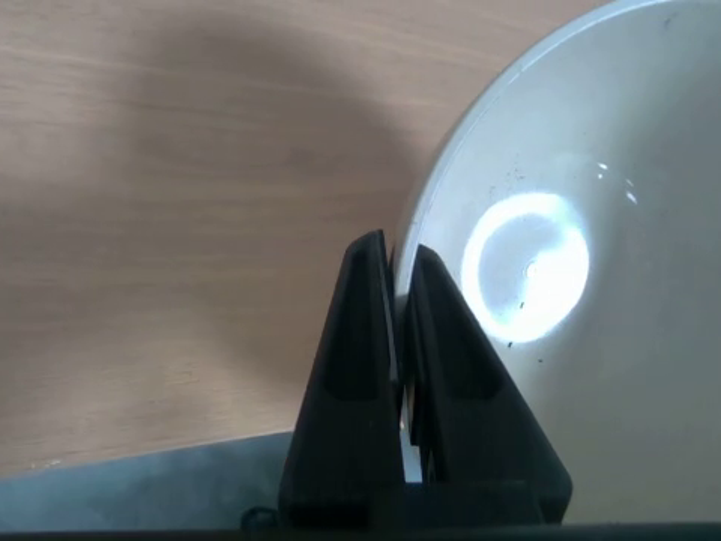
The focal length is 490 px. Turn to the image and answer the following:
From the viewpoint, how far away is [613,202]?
6.78 inches

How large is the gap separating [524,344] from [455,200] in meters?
0.063

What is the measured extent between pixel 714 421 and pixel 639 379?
2.7 centimetres

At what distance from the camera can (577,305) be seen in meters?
0.180

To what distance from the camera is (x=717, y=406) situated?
16.8 centimetres

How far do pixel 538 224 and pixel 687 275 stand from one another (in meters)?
0.057

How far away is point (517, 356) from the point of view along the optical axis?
17.6 cm

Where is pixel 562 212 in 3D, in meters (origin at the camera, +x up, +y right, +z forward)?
(0.020, 0.072, 0.173)

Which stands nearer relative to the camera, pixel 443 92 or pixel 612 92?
pixel 612 92

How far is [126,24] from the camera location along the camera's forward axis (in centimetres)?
16.2

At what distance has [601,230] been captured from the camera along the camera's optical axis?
0.175 metres

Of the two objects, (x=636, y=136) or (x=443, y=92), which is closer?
(x=636, y=136)

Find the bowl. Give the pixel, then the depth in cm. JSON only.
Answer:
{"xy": [658, 226], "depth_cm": 17.2}

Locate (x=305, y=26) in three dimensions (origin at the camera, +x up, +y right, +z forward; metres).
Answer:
(0.100, -0.022, 0.199)

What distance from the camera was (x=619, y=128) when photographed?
0.519 ft

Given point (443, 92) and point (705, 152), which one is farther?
point (443, 92)

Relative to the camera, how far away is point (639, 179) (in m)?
0.168
